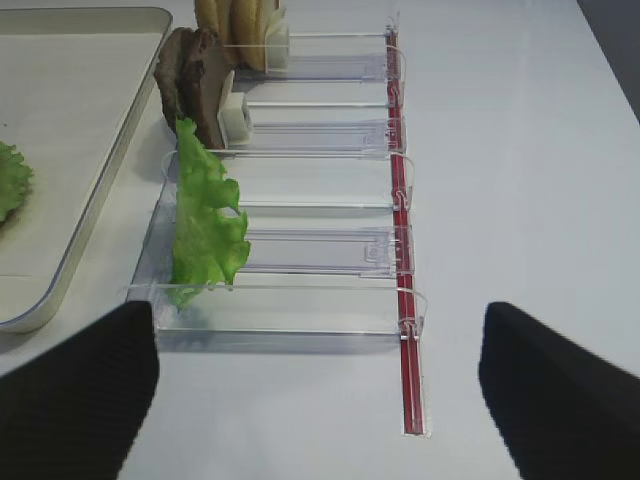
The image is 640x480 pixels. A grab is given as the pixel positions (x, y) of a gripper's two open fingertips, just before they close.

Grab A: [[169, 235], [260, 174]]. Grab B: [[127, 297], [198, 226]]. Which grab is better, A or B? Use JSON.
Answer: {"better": "A", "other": "finger_hits_object"}

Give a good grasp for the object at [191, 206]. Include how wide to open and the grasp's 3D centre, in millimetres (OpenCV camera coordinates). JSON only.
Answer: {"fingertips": [[155, 222], [240, 168]], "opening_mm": 58, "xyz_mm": [-70, -18, 280]}

